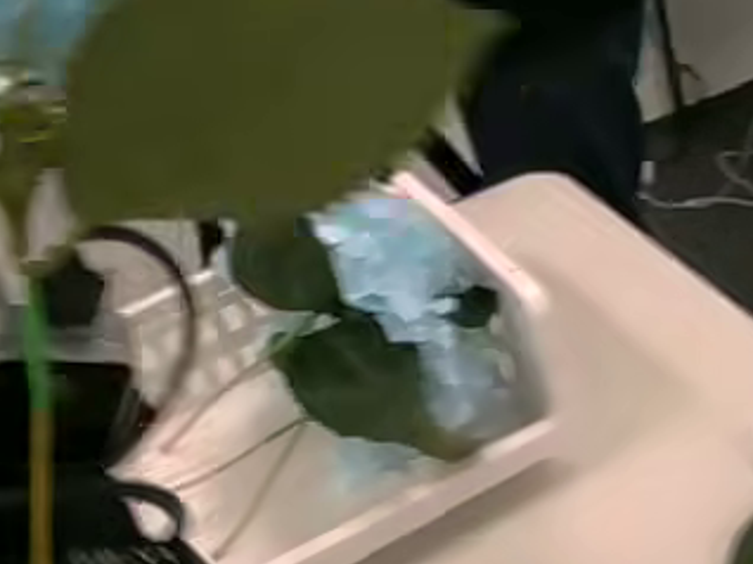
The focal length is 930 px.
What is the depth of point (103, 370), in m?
0.270
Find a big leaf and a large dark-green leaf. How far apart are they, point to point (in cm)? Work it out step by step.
Big leaf: at (280, 266), depth ≈ 59.8 cm
Large dark-green leaf: at (351, 375), depth ≈ 58.6 cm
Gap in the image plane ≈ 8.3 cm
Depth gap = 59.8 - 58.6 = 1.2 cm
Total distance = √(gap in the image plane² + depth gap²) = √(8.3² + 1.2²) = 8.4 cm
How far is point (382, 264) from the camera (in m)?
0.604
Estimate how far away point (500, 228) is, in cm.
91.2
